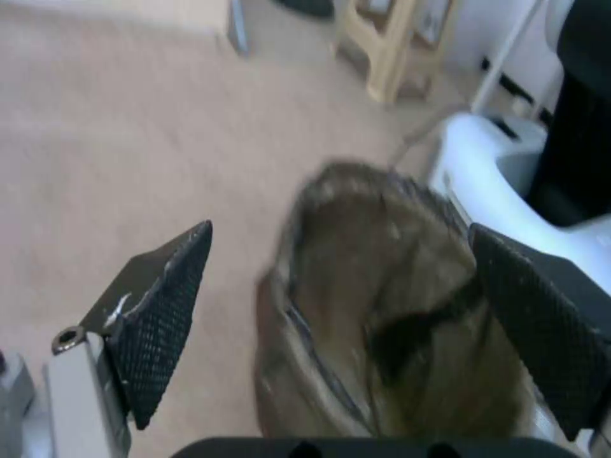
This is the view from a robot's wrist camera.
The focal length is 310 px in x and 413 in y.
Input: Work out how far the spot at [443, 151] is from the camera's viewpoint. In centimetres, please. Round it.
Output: About 66 centimetres.
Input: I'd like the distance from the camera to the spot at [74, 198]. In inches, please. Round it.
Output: About 21 inches.
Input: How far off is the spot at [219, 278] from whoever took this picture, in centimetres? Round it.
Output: About 54 centimetres.
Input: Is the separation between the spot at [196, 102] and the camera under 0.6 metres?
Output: No.
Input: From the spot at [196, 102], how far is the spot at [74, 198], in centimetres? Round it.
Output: About 37 centimetres.
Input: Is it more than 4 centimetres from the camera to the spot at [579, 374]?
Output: Yes.
